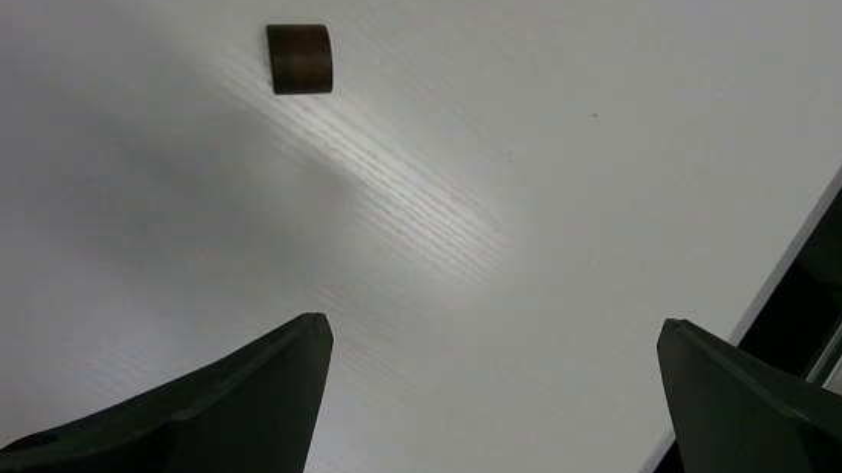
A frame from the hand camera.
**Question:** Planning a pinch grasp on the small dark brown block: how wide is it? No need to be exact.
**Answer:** 3 centimetres.

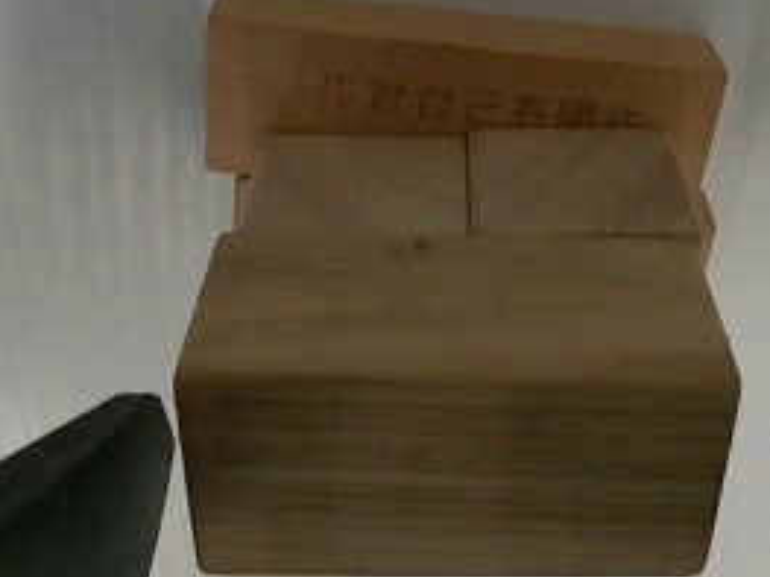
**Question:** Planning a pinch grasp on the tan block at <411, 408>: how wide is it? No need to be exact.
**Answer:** 4 centimetres.

